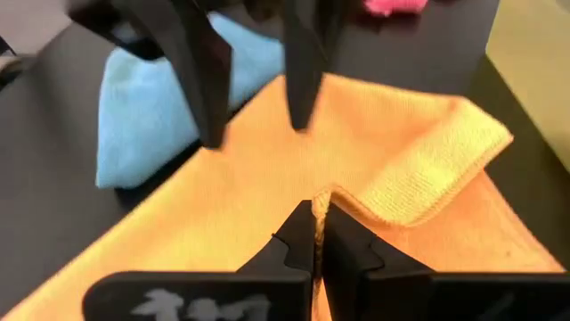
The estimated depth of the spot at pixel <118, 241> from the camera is seventeen centimetres.
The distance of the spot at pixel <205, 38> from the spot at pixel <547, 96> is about twenty-three centimetres.
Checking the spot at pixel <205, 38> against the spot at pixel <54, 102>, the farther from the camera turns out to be the spot at pixel <54, 102>.
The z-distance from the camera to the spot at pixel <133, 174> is nineteen centimetres.
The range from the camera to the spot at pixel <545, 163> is nineteen centimetres.
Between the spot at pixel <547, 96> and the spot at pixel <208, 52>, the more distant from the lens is the spot at pixel <547, 96>.
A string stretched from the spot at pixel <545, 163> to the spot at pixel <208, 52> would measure twenty-two centimetres.
